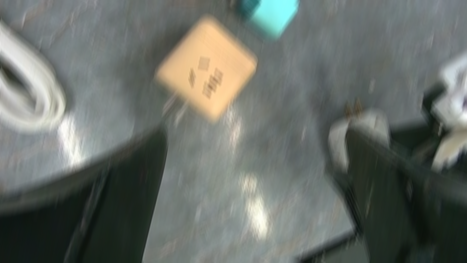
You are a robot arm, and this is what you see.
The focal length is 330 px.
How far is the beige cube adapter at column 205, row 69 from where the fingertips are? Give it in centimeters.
My estimate: 10.9 cm.
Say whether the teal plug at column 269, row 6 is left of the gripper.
nope
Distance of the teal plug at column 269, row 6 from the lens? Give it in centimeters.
Roughly 29.5 cm.
